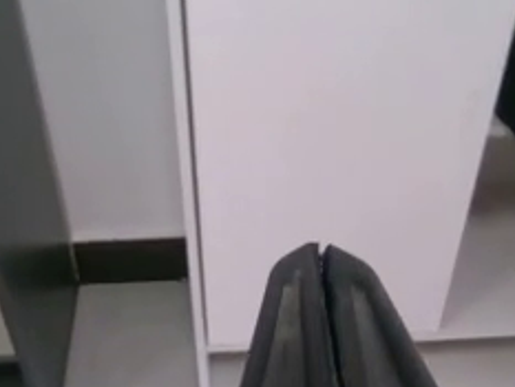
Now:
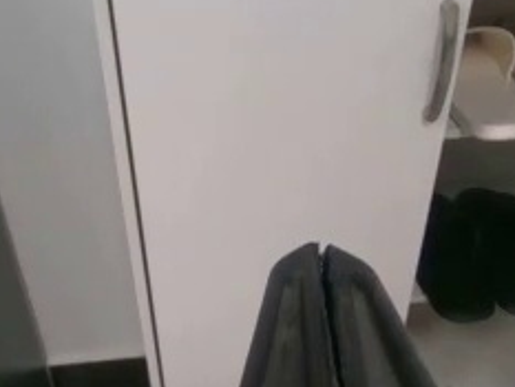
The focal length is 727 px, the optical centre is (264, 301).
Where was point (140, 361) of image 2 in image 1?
[179, 243]
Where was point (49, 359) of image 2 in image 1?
[74, 235]
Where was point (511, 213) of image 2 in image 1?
out of view
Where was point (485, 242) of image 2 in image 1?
out of view
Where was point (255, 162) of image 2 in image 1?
out of view
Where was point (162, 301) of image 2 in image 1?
[203, 80]
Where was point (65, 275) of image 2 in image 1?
[96, 130]
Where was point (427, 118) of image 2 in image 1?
out of view
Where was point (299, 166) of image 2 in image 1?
out of view
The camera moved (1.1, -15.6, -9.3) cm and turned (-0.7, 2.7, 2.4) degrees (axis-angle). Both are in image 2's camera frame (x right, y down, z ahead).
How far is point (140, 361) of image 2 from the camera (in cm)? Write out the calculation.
In image 1: (179, 243)
Lens distortion: small
With the camera's turn undone = (179, 243) rotated by (0.7, -2.7, -2.4) degrees = (141, 238)
Disparity in y = 238 - 361 = -123 px
Pixels from centre = 238 - 301 = -63 px
Depth = (focal length × move down - pixels from centre × move ahead) / disparity = (727 × (-15.6) - (-63) × (-9.3)) / (-123) = (-11341.2 - 585.9) / (-123) = -11927.1 / (-123) = 97.0 cm
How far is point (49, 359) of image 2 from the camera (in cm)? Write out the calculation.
In image 1: (74, 235)
Lens distortion: small
With the camera's turn undone = (74, 235) rotated by (0.7, -2.7, -2.4) degrees = (34, 234)
Disparity in y = 234 - 359 = -125 px
Pixels from centre = 234 - 301 = -67 px
Depth = (focal length × move down - pixels from centre × move ahead) / disparity = (727 × (-15.6) - (-67) × (-9.3)) / (-125) = (-11341.2 - 623.1) / (-125) = -11964.3 / (-125) = 95.7 cm
